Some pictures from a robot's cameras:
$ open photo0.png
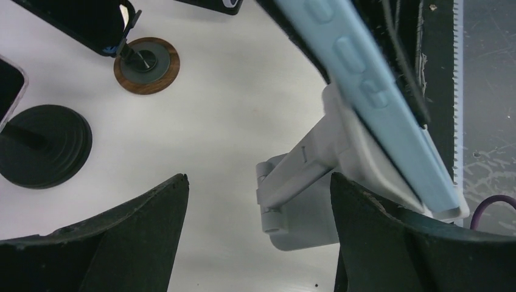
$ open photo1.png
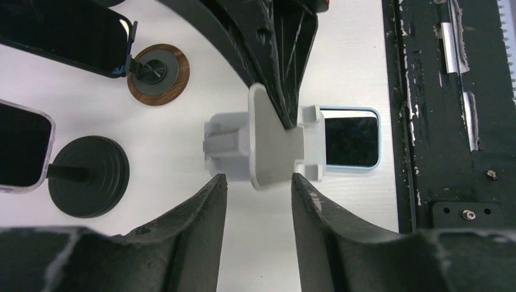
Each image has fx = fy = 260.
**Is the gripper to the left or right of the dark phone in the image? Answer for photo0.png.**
Right

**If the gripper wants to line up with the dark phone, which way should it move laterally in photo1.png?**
Left

